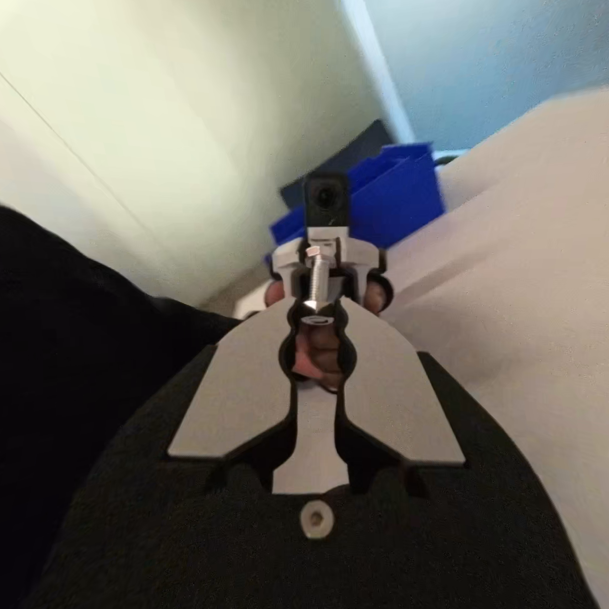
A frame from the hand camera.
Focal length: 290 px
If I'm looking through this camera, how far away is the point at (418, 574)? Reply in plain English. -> The depth of the point at (418, 574) is 40 millimetres.
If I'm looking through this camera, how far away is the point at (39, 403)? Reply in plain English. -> The depth of the point at (39, 403) is 217 millimetres.
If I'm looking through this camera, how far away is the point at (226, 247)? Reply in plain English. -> The depth of the point at (226, 247) is 1421 millimetres.
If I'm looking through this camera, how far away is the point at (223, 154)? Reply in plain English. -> The depth of the point at (223, 154) is 1244 millimetres.
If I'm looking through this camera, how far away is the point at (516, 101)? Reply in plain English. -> The depth of the point at (516, 101) is 630 millimetres.
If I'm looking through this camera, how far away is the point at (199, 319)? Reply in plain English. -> The depth of the point at (199, 319) is 418 millimetres.
